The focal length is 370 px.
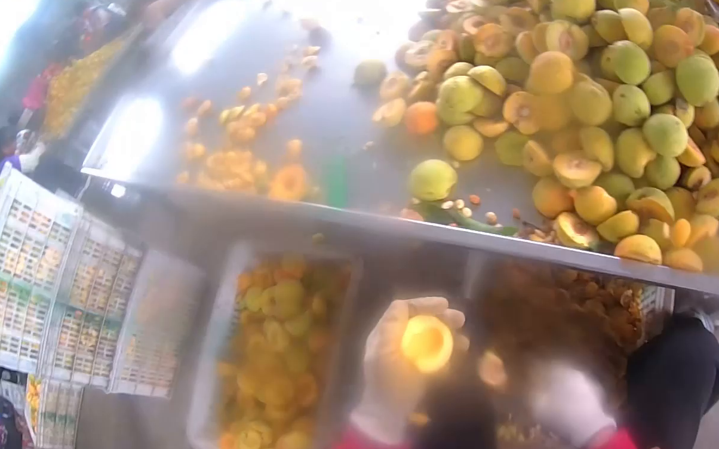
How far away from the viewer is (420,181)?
19.85 inches

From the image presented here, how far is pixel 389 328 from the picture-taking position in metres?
0.342

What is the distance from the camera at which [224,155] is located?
781 millimetres

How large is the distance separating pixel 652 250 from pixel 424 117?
0.386 meters

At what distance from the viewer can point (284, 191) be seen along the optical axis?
2.063 ft

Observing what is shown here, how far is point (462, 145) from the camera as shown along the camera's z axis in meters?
0.526

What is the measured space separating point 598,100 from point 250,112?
2.357 feet

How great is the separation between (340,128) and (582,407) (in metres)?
0.634

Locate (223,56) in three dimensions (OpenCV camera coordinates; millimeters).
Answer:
(-669, -793, 1542)

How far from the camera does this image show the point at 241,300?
832 millimetres

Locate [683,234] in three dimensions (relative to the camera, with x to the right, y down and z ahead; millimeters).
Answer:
(370, 8, 303)

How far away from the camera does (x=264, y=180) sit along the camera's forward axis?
2.273 ft

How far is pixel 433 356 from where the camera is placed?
35.0 cm

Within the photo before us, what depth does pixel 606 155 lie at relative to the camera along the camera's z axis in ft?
1.253

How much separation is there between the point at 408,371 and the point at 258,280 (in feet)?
1.835

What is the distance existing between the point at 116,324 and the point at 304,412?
708 millimetres

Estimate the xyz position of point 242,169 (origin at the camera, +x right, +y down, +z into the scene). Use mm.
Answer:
(-241, -113, 725)
